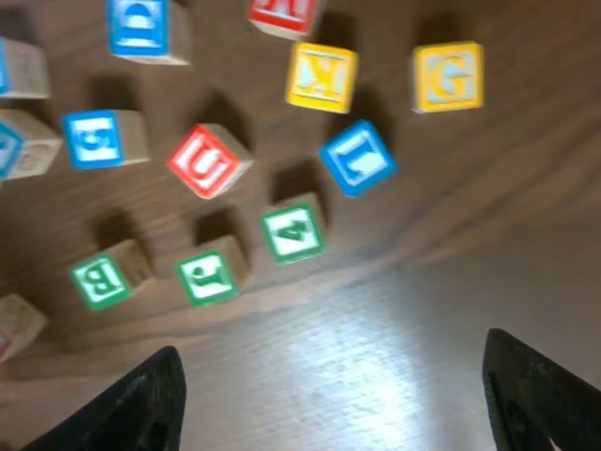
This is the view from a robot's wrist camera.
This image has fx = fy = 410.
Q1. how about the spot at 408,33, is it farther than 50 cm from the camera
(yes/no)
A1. no

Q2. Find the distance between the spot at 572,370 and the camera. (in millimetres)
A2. The spot at 572,370 sits about 251 mm away.

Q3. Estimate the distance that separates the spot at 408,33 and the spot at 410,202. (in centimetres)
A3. Roughly 9.5 cm in a straight line.

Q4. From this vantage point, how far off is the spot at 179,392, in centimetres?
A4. About 9.7 cm from the camera.

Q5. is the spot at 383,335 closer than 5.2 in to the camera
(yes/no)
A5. no

